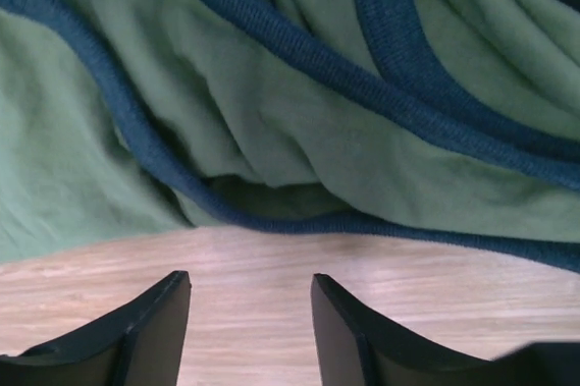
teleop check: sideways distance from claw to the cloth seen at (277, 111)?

0.4 inches to the right, roughly.

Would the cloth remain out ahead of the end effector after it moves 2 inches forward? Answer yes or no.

No.

